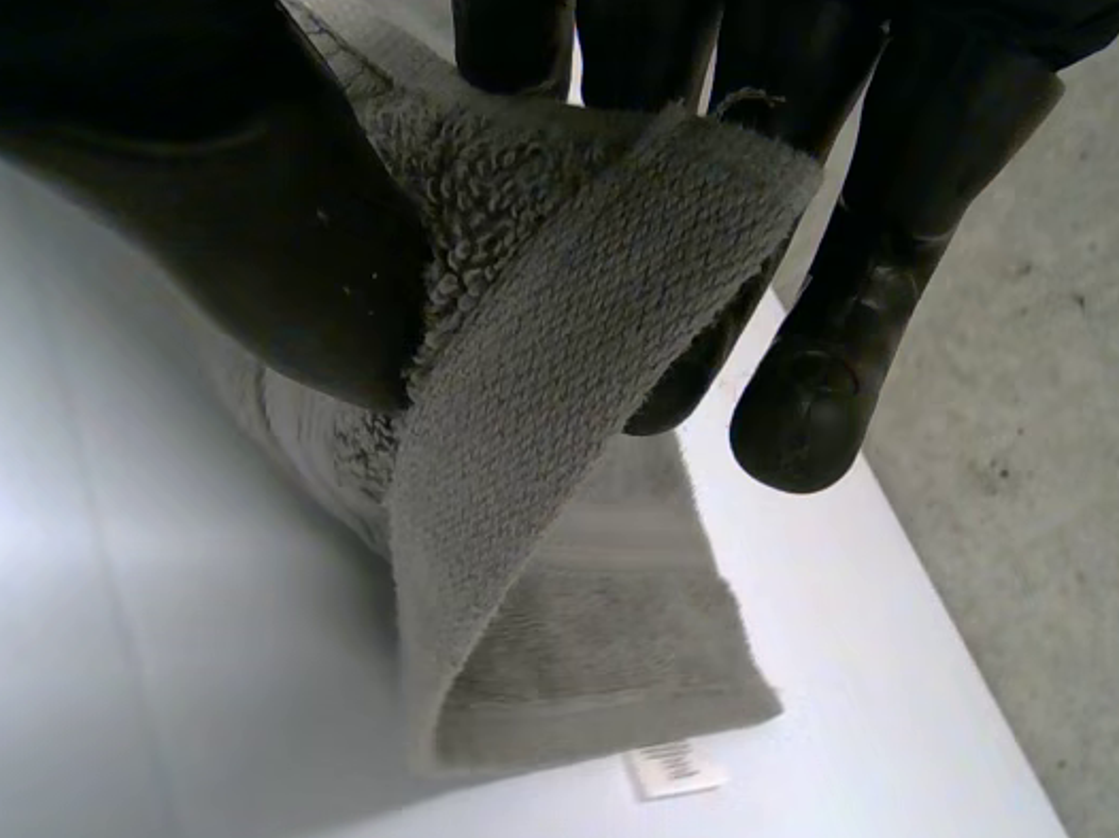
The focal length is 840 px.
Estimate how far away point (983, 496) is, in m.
0.575
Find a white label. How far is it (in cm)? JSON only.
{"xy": [673, 768], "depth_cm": 33.2}
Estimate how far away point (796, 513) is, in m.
0.513
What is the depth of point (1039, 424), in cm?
54.9
